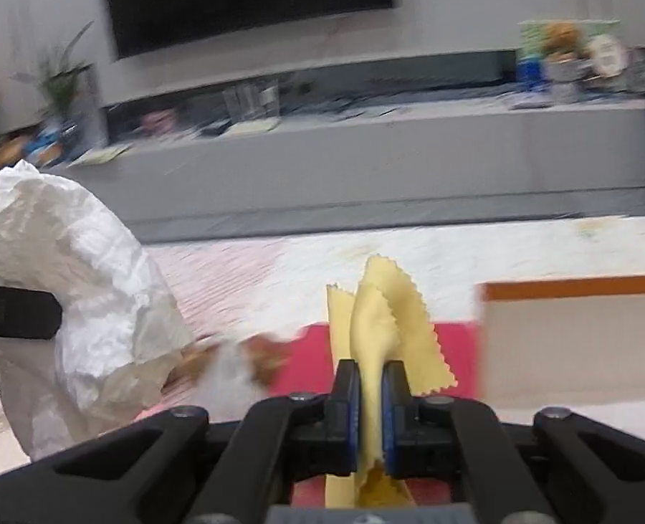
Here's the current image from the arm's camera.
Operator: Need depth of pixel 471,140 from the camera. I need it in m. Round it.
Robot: In this image, the depth of pixel 471,140 is roughly 1.7 m.
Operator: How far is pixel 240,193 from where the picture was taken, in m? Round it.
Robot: Pixel 240,193 sits 2.0 m from the camera.
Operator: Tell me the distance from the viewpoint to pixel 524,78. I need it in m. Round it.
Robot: The range from the camera to pixel 524,78 is 1.8 m.
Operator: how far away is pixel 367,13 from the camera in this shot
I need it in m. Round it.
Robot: Along the camera's viewing axis, pixel 367,13 is 1.9 m out.
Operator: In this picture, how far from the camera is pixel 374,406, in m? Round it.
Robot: In this image, the depth of pixel 374,406 is roughly 0.1 m.
